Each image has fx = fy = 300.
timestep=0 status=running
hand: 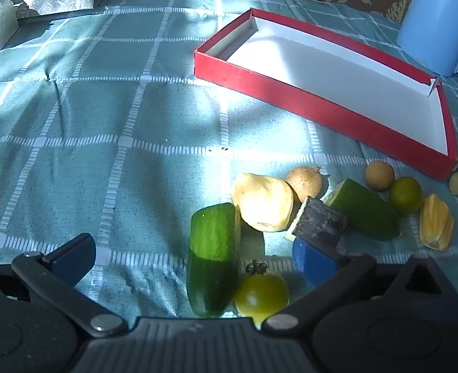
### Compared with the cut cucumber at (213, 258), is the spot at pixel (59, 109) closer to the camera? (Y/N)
N.

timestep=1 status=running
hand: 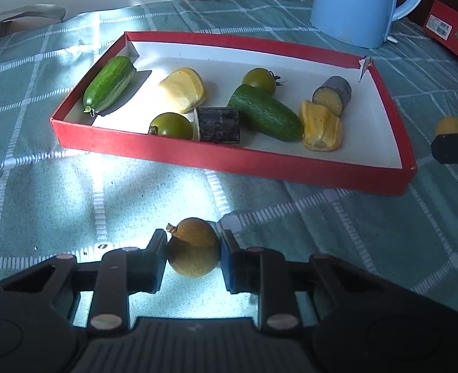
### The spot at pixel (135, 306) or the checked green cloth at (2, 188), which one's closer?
The spot at pixel (135, 306).

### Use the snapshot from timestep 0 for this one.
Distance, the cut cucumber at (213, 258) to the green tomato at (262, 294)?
36 mm.

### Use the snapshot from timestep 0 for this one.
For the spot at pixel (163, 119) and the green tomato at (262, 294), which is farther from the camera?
The spot at pixel (163, 119).

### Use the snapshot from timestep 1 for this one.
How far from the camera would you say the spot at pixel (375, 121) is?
296 mm.

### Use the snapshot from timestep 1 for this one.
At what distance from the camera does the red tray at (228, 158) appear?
222 mm.

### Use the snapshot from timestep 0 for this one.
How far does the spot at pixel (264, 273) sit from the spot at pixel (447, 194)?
246 mm.

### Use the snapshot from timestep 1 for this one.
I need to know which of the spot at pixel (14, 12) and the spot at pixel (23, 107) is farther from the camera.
The spot at pixel (14, 12).

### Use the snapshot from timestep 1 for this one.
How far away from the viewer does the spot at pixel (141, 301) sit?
171 mm.

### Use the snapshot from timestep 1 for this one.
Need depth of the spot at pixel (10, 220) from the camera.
188 mm.

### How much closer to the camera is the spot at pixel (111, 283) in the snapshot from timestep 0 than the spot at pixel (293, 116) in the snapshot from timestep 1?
71 mm.

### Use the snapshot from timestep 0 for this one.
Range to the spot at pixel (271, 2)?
519 mm.

